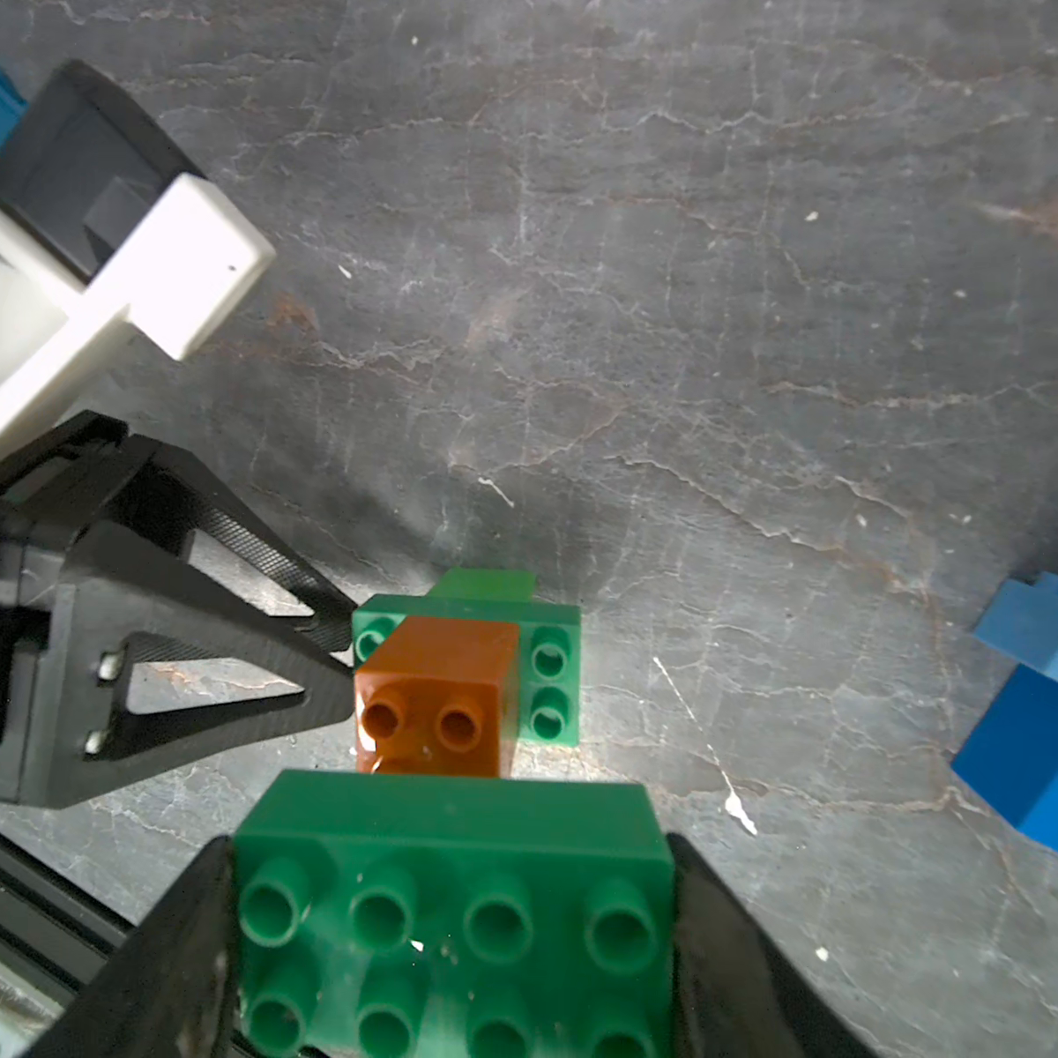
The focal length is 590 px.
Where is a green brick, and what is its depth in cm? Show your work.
Position in the image: (456, 912)
Edge pixels: (239, 914), (673, 914)
Size in pixels = 673 - 239 = 434 px
Physical size ≈ 6.1 cm
Depth = focal length * physical size / size in pixels = 590 * 6.1 / 434 = 8.3 cm
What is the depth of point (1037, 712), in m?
0.169
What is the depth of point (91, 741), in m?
0.146
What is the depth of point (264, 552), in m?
0.183
